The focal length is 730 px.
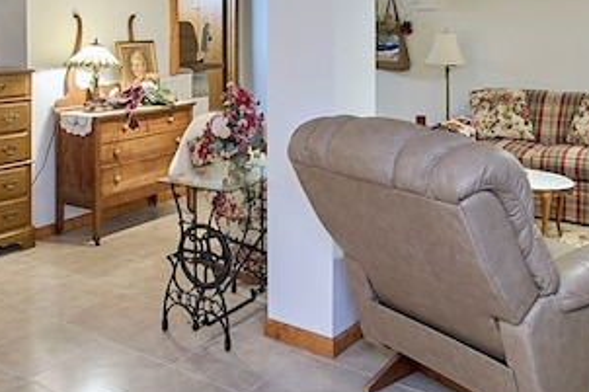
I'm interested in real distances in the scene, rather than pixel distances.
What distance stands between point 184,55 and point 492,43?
10.6 feet

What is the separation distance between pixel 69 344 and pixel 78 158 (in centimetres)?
199

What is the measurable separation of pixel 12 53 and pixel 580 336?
4.33 meters

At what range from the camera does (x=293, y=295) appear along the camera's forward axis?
3.48 metres

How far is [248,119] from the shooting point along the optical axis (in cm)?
372

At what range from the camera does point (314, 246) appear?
335 centimetres

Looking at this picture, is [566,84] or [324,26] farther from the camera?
[566,84]

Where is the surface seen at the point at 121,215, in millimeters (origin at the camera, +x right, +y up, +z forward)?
(-1368, -152, 5862)

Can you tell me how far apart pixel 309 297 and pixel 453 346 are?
3.17ft

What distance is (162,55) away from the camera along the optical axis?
626 cm

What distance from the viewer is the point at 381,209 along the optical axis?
7.66 feet

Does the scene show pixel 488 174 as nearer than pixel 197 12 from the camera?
Yes

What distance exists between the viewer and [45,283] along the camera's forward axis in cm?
440

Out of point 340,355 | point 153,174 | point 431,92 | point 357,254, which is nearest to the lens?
point 357,254

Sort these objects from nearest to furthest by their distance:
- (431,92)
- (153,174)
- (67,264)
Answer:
(67,264) < (153,174) < (431,92)

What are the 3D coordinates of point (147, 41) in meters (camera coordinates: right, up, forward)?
(-1.20, 1.27, 5.99)

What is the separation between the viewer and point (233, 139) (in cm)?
371

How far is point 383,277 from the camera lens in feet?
8.81

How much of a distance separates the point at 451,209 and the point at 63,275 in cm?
314

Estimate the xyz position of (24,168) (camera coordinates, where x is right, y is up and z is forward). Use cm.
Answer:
(-179, 19, 492)

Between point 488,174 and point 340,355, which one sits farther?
point 340,355

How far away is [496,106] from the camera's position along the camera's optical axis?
622 cm

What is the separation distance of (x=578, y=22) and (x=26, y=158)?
15.2 feet
